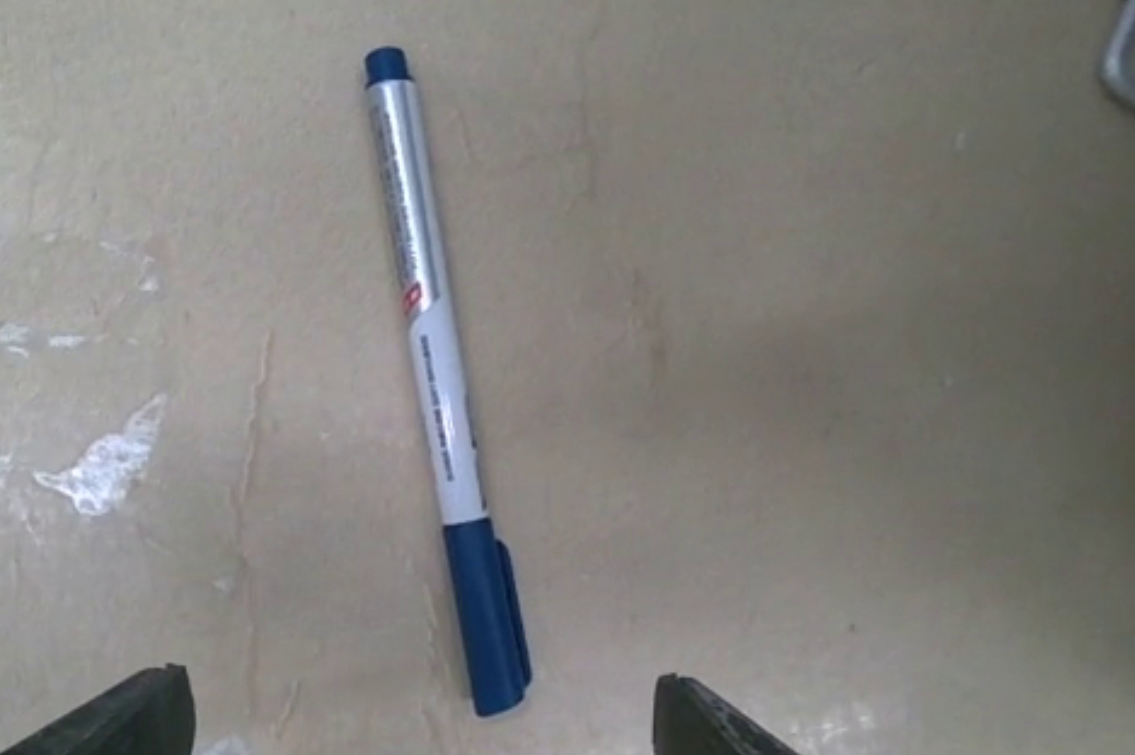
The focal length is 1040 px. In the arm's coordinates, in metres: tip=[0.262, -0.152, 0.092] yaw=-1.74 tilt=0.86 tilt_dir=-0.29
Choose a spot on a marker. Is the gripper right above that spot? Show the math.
Marker: pixel (482, 567)
Spot straight below the gripper: (383, 641)
Offset right in the picture ~ 0.020 m
Offset up in the picture ~ 0.017 m
Picture right, in the arm's axes = (cos(yaw), sin(yaw)) = (cos(-1.74), sin(-1.74)) = (-0.168, -0.986)
Picture up, in the arm's axes = (-sin(yaw), cos(yaw)) = (0.986, -0.168)
Move = offset right * picture right + offset up * picture up = 0.020 * (-0.168, -0.986) + 0.017 * (0.986, -0.168) = (0.013, -0.023) m
Target = tip + move = (0.262, -0.152) + (0.013, -0.023) = (0.275, -0.175) m
Length of the move = sqrt(0.013**2 + (-0.023)**2) = 0.026 m
Lined up (within 0.02 m)? 0.026 >= 0.02, so no
